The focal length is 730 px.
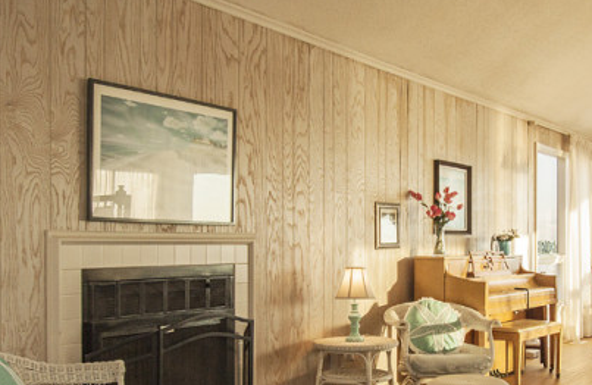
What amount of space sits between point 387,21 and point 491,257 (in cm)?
233

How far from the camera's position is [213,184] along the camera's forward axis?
13.2ft

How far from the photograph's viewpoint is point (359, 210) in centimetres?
503

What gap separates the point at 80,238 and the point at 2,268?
0.35 m

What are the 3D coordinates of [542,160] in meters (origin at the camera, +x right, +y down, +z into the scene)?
(2.74, -0.36, 7.94)

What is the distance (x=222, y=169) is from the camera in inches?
160

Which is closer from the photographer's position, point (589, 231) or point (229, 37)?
point (229, 37)

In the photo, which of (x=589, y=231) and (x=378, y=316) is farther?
(x=589, y=231)

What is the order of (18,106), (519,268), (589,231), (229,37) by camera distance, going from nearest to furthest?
1. (18,106)
2. (229,37)
3. (519,268)
4. (589,231)

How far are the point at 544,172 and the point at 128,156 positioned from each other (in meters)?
5.56

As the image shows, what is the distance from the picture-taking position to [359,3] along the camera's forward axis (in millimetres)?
4493

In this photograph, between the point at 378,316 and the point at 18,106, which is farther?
the point at 378,316

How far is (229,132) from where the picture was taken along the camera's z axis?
4.13 metres

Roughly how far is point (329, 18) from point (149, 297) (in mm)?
2006

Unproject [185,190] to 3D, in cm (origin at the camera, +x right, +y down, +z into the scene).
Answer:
(-55, 0, 389)

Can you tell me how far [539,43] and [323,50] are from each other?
2.02 m

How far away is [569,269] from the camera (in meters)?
7.84

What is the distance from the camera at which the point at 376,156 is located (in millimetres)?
5209

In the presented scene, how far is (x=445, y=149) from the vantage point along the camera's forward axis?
19.4ft

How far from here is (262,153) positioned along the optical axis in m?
4.34

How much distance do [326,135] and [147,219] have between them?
58.7 inches

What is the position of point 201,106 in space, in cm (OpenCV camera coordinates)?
(-47, -44, 399)

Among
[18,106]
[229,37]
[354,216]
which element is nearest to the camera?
[18,106]
